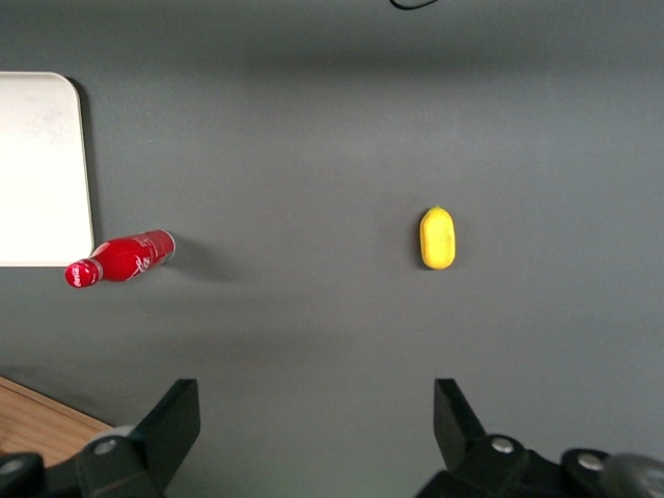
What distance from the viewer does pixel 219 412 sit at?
627 mm

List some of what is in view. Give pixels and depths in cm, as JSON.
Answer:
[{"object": "tray", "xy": [40, 166], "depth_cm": 56.2}]

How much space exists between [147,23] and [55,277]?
0.388 meters

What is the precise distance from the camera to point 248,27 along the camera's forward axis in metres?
0.538

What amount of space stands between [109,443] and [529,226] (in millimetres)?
602

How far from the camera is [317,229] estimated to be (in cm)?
58.4

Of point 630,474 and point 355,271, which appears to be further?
point 355,271

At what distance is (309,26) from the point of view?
0.540 meters

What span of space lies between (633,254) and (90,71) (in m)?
0.828

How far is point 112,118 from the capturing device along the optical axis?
55.4 cm

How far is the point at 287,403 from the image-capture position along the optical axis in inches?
24.67

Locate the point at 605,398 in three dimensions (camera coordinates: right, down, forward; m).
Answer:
(0.432, 0.241, 0.636)

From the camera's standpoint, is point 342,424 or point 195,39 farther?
point 342,424

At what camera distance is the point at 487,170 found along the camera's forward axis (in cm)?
57.5

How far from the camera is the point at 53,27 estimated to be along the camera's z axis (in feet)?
1.752

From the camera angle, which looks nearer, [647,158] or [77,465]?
[77,465]

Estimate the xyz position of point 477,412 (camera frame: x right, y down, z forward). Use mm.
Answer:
(225, 261, 635)

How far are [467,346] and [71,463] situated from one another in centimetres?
59.2
